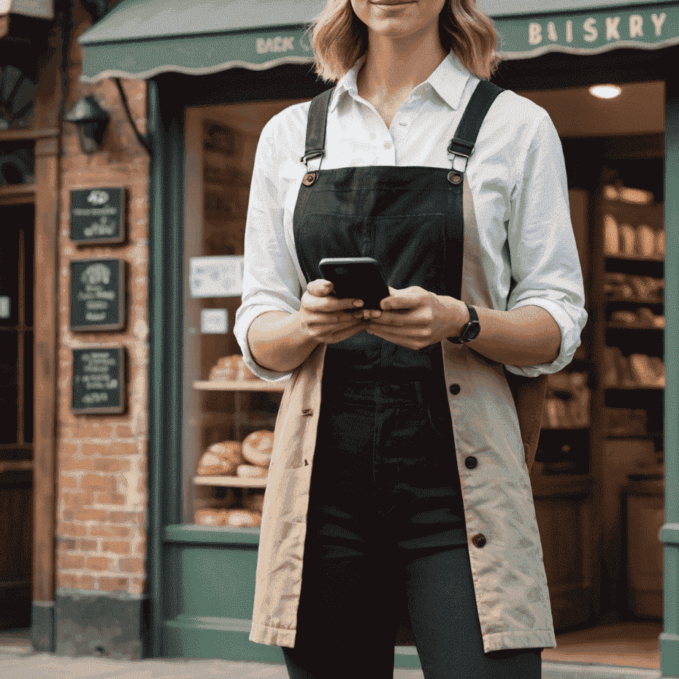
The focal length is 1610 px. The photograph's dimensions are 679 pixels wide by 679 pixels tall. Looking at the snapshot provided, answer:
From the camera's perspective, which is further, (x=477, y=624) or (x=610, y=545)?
(x=610, y=545)

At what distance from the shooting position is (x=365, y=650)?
8.62 ft

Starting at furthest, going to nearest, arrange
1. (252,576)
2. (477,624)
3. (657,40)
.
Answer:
(252,576), (657,40), (477,624)

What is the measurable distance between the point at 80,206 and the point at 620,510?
3948 mm

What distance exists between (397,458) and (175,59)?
6.41 metres

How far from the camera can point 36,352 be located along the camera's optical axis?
31.6 ft

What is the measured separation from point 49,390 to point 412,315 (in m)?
7.42

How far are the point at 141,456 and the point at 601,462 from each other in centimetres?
299

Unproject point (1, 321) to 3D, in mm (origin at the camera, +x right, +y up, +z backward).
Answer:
(-2168, 117, -10460)

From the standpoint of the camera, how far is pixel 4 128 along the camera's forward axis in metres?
9.89

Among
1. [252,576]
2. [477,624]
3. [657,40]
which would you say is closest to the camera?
[477,624]

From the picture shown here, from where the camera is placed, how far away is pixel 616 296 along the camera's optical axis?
33.4 ft

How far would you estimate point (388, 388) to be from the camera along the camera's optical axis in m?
2.59

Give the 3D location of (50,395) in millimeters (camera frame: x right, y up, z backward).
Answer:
(-1700, -327, -9567)

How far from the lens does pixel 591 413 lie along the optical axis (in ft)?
33.7

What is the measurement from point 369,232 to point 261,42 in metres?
6.09

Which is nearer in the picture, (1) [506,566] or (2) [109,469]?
(1) [506,566]

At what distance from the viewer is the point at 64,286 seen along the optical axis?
9.54 m

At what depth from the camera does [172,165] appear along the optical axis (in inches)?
368

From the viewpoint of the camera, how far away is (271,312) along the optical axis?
2.68m

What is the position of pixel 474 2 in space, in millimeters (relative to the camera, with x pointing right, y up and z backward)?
(239, 599, -2838)

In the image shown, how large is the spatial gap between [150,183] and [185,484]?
1.75 metres

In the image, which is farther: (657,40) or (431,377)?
(657,40)
